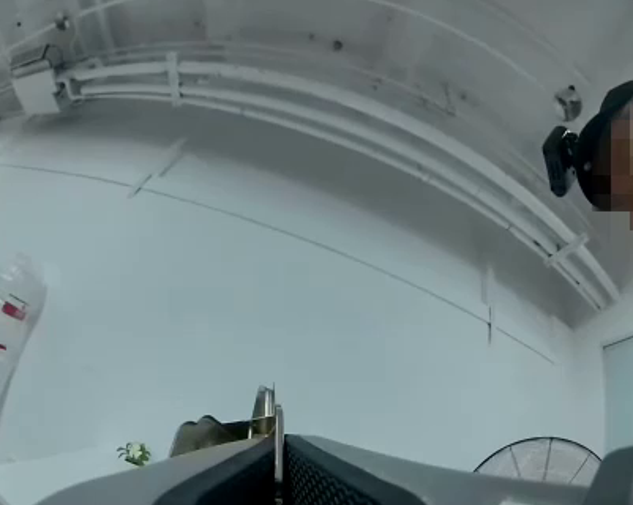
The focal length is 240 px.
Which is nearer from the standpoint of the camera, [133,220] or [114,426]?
[114,426]

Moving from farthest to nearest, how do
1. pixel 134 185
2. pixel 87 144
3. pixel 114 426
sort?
1. pixel 87 144
2. pixel 134 185
3. pixel 114 426

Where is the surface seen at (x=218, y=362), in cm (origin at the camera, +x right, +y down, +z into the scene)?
(-42.6, 47.0, 90.5)

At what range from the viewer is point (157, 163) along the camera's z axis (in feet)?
5.242

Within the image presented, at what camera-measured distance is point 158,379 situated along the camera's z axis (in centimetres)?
79.1

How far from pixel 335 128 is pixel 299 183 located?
46.2 cm

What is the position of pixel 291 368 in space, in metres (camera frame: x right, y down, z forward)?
(-0.105, 0.512, 0.967)

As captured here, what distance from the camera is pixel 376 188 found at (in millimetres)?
1927

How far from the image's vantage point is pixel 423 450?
855mm

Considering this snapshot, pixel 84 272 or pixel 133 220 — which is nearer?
pixel 84 272

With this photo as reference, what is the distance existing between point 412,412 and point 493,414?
59.7 centimetres

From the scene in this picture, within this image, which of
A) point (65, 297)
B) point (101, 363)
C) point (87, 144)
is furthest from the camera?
point (87, 144)

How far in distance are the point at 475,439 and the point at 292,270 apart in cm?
138.3

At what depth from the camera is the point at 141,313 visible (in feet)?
3.103

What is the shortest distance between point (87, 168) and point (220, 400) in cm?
212.2

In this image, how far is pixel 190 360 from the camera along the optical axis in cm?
87.7

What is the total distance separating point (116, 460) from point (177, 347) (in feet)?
1.841

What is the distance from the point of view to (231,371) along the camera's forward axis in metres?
0.895

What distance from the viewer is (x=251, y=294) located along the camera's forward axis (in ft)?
3.737

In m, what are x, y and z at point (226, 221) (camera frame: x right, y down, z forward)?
(-0.527, -0.198, 1.380)

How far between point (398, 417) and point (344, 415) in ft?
0.908

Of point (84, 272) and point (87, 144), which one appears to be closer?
point (84, 272)

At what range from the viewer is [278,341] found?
1.028m
